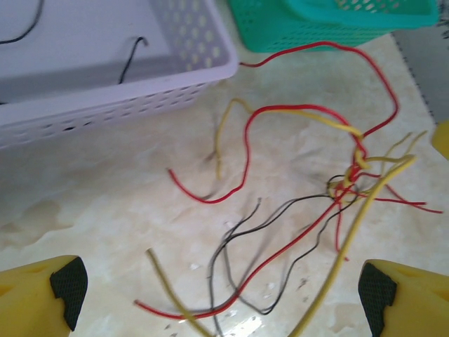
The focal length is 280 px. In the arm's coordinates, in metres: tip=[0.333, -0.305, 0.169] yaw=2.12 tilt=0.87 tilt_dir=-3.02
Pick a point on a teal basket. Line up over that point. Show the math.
Teal basket: pixel (271, 24)
Where the gripper would land: (137, 264)
Error right in the picture ≈ 0.094 m
Error up in the picture ≈ 0.225 m
Picture right, in the arm's axes = (cos(yaw), sin(yaw)) = (cos(2.12), sin(2.12)) = (-0.522, 0.853)
Picture up, in the arm's axes = (-sin(yaw), cos(yaw)) = (-0.853, -0.522)
Move = error right · picture right + error up · picture up = 0.094 · (-0.522, 0.853) + 0.225 · (-0.853, -0.522) = (-0.241, -0.037) m
Target = tip + move = (0.333, -0.305) + (-0.241, -0.037) = (0.092, -0.342) m
Length of the move = √((-0.241)² + (-0.037)²) = 0.244 m
Already lined up (within 0.02 m)? 0.244 ≥ 0.02, so no
